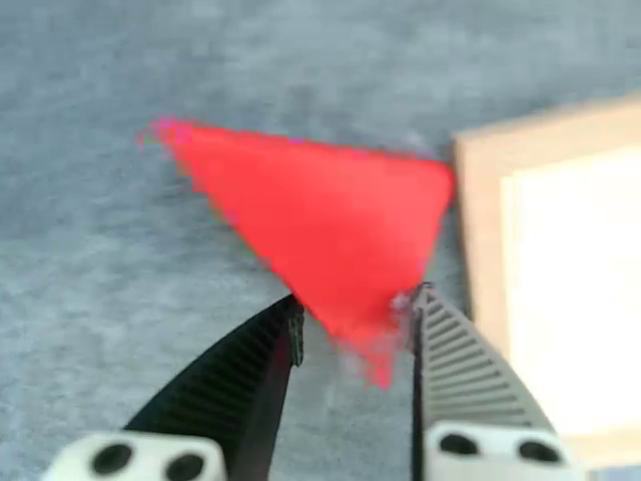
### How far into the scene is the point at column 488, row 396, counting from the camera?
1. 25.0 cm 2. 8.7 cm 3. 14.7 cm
2

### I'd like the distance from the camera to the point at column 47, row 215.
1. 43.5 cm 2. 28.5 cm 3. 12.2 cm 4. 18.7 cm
3

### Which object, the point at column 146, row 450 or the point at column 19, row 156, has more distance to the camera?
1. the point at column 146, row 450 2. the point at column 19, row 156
2

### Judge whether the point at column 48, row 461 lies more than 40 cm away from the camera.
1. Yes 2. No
2

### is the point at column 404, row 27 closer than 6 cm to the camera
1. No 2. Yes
1

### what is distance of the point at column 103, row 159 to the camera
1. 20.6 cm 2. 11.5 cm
2

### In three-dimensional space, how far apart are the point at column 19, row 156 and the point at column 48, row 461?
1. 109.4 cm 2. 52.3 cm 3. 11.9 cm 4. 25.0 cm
3

